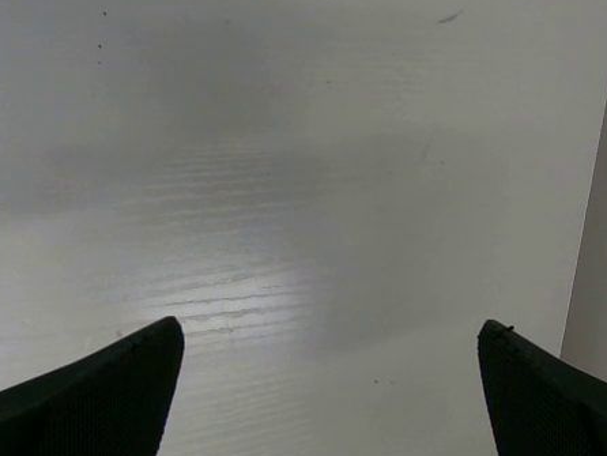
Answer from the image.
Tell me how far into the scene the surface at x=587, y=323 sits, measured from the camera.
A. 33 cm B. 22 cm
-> A
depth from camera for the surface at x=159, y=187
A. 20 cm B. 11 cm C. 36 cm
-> A
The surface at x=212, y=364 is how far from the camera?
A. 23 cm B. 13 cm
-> A
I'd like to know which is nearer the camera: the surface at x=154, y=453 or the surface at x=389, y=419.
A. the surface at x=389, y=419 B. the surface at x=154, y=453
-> B
